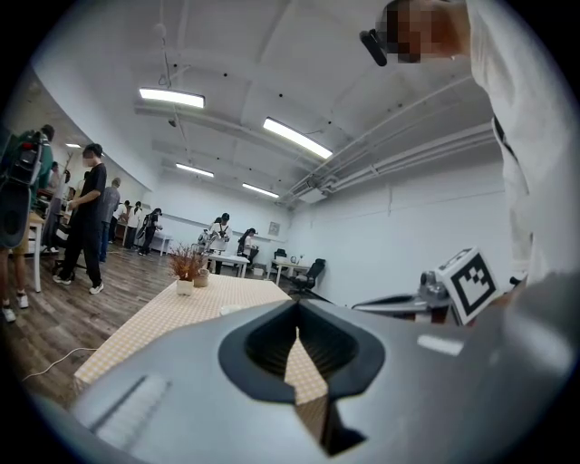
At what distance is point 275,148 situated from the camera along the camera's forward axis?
296.4cm

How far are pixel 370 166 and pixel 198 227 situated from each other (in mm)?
5367

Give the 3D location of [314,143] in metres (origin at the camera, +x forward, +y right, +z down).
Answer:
(1.926, 0.348, -1.390)

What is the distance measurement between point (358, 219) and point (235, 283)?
9.063ft

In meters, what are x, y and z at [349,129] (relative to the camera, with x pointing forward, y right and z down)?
(2.211, 1.112, -2.022)

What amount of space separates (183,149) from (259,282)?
457.7cm

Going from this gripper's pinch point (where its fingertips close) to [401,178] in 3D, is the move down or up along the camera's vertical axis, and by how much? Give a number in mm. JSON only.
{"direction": "up", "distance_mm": 1083}

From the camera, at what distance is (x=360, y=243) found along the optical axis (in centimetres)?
269.0

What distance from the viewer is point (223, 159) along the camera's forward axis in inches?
141.55

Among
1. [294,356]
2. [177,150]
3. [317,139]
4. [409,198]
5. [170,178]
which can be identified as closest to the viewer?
[294,356]

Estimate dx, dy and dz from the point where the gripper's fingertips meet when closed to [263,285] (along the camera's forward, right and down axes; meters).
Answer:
(1.065, -0.275, 0.430)

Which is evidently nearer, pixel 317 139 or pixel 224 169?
pixel 317 139

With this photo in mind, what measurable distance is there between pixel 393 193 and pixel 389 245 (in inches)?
39.66

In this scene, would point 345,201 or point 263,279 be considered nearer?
point 345,201

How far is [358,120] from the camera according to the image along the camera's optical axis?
1.98m

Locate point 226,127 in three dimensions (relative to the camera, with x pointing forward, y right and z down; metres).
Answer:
(2.455, -1.497, -2.349)

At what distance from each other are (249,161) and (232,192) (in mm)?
1730

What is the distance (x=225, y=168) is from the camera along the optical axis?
3954 millimetres

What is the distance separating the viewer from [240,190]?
196.83 inches

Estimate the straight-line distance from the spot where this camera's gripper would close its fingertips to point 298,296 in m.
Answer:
3.53

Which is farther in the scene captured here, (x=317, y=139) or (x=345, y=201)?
(x=345, y=201)

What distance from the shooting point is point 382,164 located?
6.232 ft

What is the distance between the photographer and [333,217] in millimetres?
3657

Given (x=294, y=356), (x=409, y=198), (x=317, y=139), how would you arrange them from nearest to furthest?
1. (x=294, y=356)
2. (x=409, y=198)
3. (x=317, y=139)

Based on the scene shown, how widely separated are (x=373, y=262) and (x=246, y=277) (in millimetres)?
3532

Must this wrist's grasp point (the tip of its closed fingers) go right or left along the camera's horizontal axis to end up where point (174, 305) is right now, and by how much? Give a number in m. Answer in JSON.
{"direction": "left", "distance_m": 0.526}

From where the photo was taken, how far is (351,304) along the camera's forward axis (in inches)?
96.64
